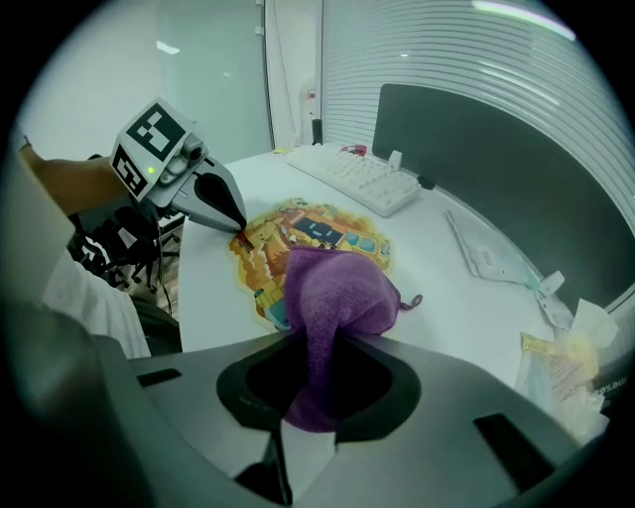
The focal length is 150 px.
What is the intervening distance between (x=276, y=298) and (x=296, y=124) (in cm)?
215.8

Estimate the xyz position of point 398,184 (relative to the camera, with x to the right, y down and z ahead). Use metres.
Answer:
(0.158, -0.140, 0.261)

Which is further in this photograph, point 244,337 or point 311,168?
point 311,168

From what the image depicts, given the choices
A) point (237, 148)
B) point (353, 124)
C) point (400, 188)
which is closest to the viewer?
point (400, 188)

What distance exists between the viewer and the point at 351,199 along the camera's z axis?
0.914ft

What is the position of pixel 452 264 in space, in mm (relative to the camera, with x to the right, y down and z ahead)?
(208, 15, 187)

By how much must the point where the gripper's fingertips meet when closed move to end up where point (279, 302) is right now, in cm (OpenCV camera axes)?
(-3.5, -0.2, 4.9)

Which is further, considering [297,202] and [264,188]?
[264,188]

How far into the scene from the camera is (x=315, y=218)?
241mm

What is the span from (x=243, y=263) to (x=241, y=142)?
166.2 centimetres

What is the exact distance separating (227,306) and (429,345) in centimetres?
22.4

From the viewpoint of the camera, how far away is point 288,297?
0.132 meters

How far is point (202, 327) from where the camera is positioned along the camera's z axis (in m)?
0.131

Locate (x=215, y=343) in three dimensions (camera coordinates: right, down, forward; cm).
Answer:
(-10.6, 9.2, 12.3)

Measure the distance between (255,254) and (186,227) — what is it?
0.617 ft

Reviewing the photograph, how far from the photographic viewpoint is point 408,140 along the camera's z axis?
0.330 m

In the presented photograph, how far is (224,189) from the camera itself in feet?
0.614

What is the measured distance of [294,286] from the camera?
0.439ft

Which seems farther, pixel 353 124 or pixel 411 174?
pixel 353 124

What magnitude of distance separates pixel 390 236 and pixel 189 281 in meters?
0.299

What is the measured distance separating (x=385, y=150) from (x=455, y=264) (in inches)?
16.35

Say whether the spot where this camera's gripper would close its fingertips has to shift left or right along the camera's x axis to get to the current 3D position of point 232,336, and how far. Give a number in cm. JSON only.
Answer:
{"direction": "left", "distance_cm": 8.1}

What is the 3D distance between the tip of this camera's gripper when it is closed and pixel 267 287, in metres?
0.080

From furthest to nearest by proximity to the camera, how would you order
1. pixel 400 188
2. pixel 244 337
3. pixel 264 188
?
pixel 264 188, pixel 400 188, pixel 244 337

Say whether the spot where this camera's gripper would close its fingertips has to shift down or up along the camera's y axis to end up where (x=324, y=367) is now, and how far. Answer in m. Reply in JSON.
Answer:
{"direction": "down", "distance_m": 0.026}

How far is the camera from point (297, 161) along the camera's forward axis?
1.253ft

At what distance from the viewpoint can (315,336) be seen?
9.6 cm
